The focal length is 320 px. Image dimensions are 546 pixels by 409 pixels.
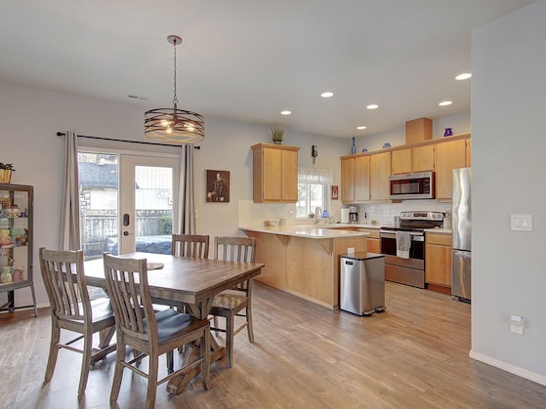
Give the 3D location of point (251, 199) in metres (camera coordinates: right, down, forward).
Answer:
(-0.38, -0.08, 5.63)

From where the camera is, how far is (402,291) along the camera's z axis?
191 inches

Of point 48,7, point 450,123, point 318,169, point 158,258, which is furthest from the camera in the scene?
point 318,169

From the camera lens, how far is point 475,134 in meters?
2.72

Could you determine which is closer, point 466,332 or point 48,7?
point 48,7

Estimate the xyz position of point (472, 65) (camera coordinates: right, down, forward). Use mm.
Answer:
(1638, -1143, 2749)

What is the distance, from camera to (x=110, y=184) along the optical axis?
4386mm

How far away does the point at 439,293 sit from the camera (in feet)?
15.6

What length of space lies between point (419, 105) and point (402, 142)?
1.27 meters

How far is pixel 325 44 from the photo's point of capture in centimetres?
289

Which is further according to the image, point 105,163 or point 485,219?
point 105,163

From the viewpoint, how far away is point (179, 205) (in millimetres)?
4808

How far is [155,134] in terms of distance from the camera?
2.78 metres

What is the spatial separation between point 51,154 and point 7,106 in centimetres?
68

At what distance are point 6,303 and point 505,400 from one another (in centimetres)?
486

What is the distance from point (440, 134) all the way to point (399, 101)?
4.51 feet

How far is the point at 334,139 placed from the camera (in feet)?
22.1

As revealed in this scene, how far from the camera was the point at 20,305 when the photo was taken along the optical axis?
12.4ft

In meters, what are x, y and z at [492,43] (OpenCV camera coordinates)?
(1.71, -1.26, 2.61)

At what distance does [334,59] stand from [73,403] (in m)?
3.47

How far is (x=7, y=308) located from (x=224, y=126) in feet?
12.4

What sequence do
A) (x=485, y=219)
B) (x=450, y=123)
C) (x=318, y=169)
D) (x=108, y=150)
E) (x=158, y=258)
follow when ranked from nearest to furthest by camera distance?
1. (x=485, y=219)
2. (x=158, y=258)
3. (x=108, y=150)
4. (x=450, y=123)
5. (x=318, y=169)
